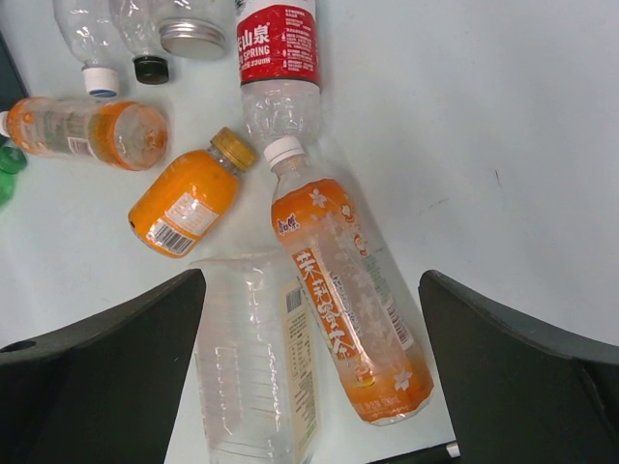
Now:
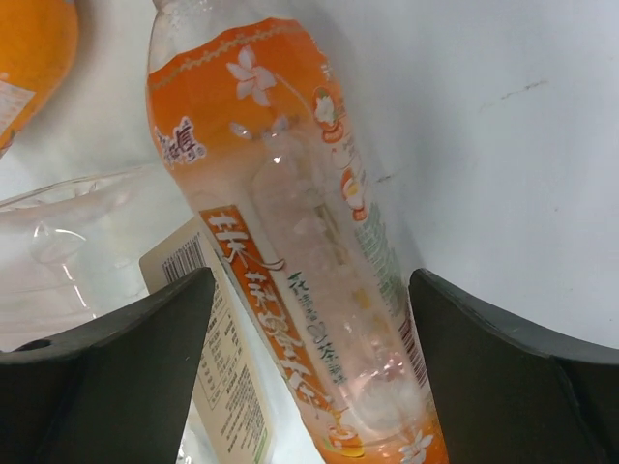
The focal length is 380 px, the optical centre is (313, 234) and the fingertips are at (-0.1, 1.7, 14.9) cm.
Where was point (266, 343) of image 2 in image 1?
[321, 328]
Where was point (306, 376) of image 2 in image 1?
[342, 337]
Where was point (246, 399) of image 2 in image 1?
[308, 390]
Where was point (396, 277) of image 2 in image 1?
[385, 287]
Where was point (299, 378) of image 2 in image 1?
[338, 342]
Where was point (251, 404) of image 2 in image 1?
[311, 396]
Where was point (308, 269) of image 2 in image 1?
[341, 275]
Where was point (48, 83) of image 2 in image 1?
[223, 211]
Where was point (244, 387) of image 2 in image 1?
[308, 382]
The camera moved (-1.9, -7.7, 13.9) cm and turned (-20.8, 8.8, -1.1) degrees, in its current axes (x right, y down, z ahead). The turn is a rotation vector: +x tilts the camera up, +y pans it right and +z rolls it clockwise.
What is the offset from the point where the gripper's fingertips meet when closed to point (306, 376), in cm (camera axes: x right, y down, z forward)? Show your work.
In image 1: (342, 337)
Lens distortion: small
With the camera's turn undone = (342, 337) rotated by (20.8, -8.8, 1.1) degrees = (282, 196)
Parallax in y = 196 - 376 = -180 px
Pixels from centre = 196 - 234 = -38 px
Depth = (focal length * move down - pixels from centre * move ahead) / parallax = (380 * (-7.7) - (-38) * 13.9) / (-180) = (-2926 - (-528.2)) / (-180) = -2397.8 / (-180) = 13.3 cm
Right of the camera = (x - centre x) * depth / focal length = (306 - 313) * 13.3 / 380 = -0.2 cm
Down from the camera = (y - centre y) * depth / focal length = (376 - 234) * 13.3 / 380 = 5.0 cm
From the fingertips = (right, down, depth) - fingertips = (-0.2, 5.0, 13.3) - (-0.1, 1.7, 14.9) = (-0.1, 3.3, -1.6) cm
Between the fingers? maybe
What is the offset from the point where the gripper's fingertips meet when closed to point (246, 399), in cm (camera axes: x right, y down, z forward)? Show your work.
In image 1: (308, 390)
Lens distortion: small
With the camera's turn undone = (308, 390) rotated by (20.8, -8.8, 1.1) degrees = (249, 244)
Parallax in y = 244 - 399 = -155 px
Pixels from centre = 244 - 234 = 10 px
Depth = (focal length * move down - pixels from centre * move ahead) / parallax = (380 * (-7.7) - 10 * 13.9) / (-155) = (-2926 - 139) / (-155) = -3065 / (-155) = 19.8 cm
Right of the camera = (x - centre x) * depth / focal length = (246 - 313) * 19.8 / 380 = -3.5 cm
Down from the camera = (y - centre y) * depth / focal length = (399 - 234) * 19.8 / 380 = 8.6 cm
From the fingertips = (right, down, depth) - fingertips = (-3.5, 8.6, 19.8) - (-0.1, 1.7, 14.9) = (-3.4, 6.9, 4.9) cm
Between the fingers? no
